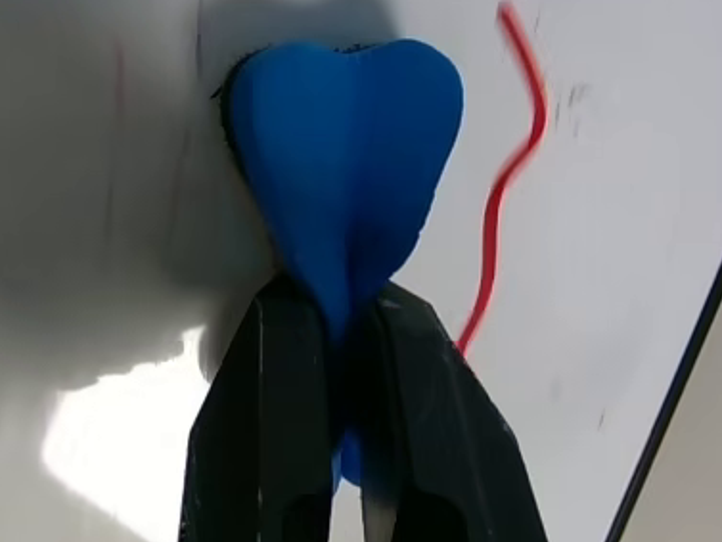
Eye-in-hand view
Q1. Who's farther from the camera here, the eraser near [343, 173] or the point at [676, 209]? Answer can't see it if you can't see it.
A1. the point at [676, 209]

